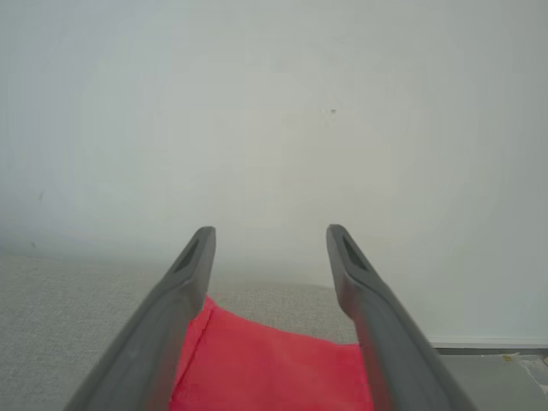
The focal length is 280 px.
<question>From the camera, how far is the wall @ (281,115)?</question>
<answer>Roughly 37.4 cm from the viewpoint.</answer>
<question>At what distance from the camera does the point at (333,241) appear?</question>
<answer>About 10.1 cm from the camera.</answer>
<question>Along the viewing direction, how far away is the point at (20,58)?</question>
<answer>I'd say 32.5 cm.</answer>
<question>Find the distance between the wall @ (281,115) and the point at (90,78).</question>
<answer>It comes to 22.9 cm.</answer>
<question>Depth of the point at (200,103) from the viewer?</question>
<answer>The point at (200,103) sits about 36.1 cm away.</answer>
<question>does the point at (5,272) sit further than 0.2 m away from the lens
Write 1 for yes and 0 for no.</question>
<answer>1</answer>
